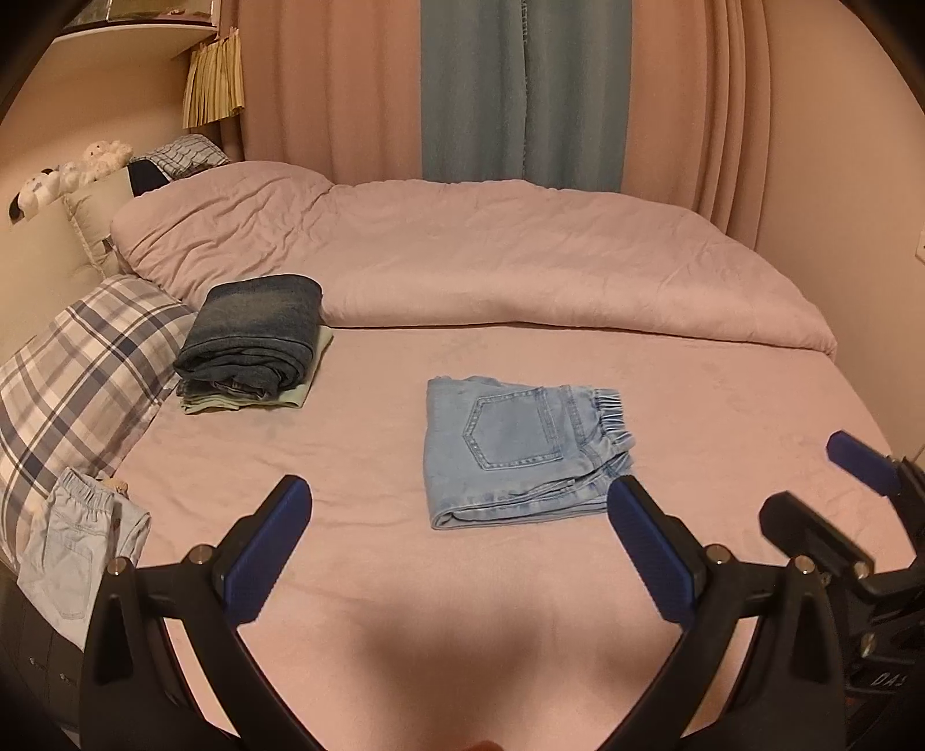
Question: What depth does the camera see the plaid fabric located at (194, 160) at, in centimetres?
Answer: About 71.2 centimetres.

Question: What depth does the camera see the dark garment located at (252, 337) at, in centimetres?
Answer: About 41.6 centimetres.

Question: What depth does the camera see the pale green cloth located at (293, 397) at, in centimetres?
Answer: About 45.8 centimetres.

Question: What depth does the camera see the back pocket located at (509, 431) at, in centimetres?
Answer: About 39.8 centimetres.

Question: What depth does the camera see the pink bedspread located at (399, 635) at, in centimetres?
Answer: About 24.4 centimetres.

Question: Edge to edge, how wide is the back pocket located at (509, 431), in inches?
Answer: About 4.1 inches.

